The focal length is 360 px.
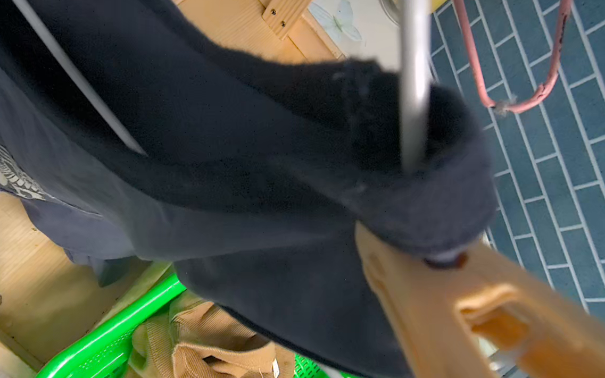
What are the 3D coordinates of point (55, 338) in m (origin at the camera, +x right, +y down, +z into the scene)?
(-0.252, 0.142, 0.327)

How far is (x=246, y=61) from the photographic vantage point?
0.083m

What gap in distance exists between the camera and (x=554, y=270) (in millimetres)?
739

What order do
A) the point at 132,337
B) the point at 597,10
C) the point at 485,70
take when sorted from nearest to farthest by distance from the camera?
the point at 132,337 → the point at 597,10 → the point at 485,70

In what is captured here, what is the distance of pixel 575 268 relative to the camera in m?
0.715

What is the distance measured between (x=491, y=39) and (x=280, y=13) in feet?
1.469

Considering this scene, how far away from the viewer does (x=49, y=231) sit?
0.944 ft

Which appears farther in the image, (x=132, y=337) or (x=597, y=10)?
(x=597, y=10)

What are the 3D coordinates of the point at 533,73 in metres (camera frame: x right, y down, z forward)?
(0.413, -0.192, 0.723)

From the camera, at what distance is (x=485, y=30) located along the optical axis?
0.772 metres

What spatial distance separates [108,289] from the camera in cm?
36.2

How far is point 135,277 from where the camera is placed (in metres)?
0.374

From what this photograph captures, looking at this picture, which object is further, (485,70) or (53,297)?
(485,70)

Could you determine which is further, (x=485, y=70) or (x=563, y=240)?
(x=485, y=70)

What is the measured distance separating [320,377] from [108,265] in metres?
0.302

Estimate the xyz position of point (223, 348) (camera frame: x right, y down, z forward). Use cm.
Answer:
(-7.6, 14.3, 32.5)

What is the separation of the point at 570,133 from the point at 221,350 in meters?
0.696

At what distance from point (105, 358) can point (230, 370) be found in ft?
0.431

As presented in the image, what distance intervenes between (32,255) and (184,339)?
0.621 feet

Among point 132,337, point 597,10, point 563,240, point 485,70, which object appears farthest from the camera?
point 485,70

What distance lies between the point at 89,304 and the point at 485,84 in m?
0.795

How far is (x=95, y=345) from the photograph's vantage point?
10.98 inches

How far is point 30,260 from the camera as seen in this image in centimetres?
33.4
